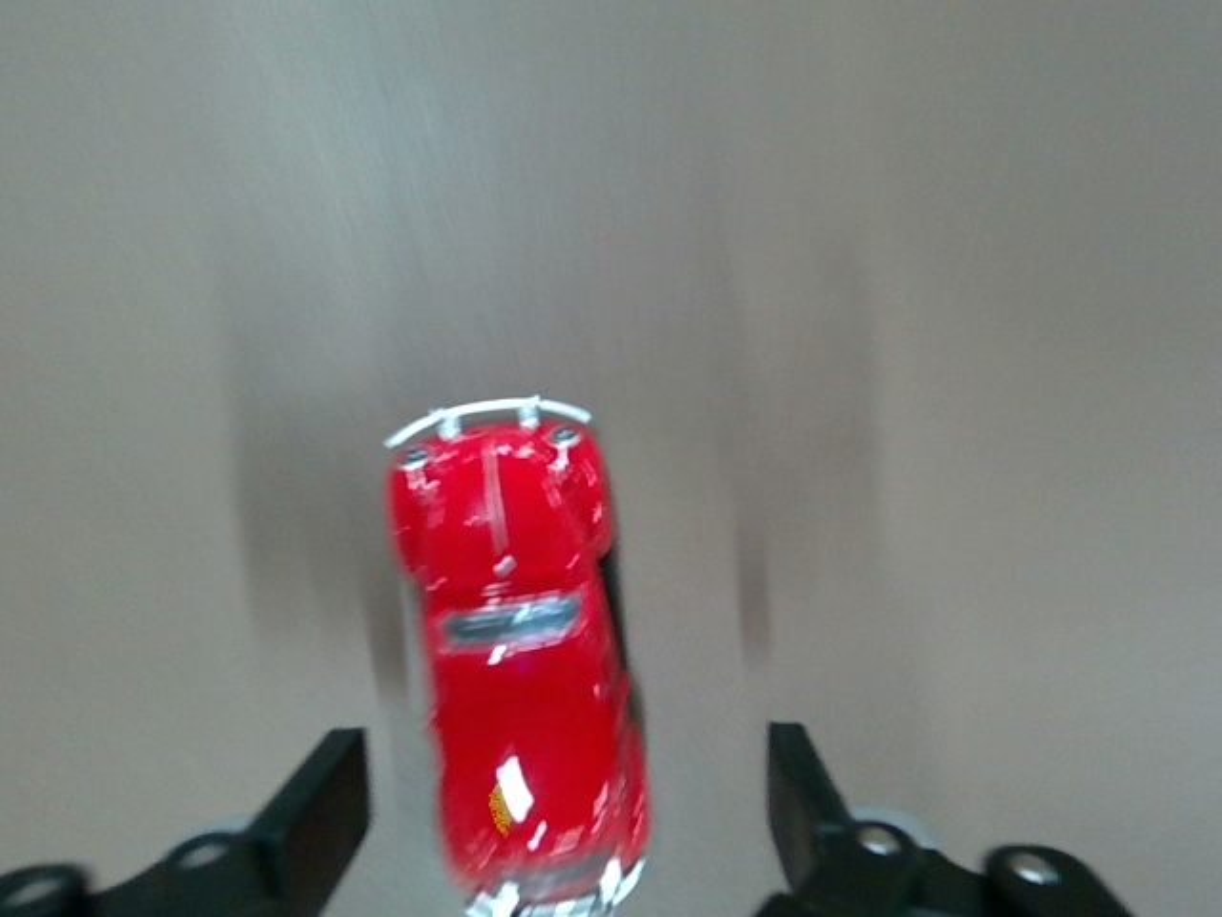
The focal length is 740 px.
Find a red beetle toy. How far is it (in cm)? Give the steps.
Pixel: (518, 650)
Endpoints: (427, 674), (617, 649)
Size in the image = sqrt((617 - 427)^2 + (674 - 649)^2) = 192 px
Actual size: about 4.0 cm
Depth = focal length * actual size / size in the image = 740 * 4.0 / 192 = 15.4 cm
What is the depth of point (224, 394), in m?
0.162
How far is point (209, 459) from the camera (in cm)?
16.3
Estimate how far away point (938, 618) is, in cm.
18.5
